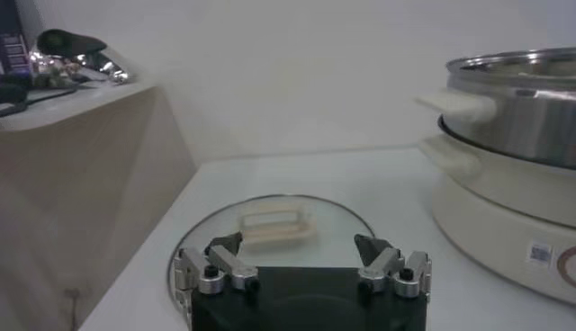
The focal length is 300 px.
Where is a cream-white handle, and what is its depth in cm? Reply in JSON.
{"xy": [466, 107], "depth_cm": 28.7}
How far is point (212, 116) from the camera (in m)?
0.685
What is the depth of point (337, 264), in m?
0.379
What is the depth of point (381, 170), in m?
0.601
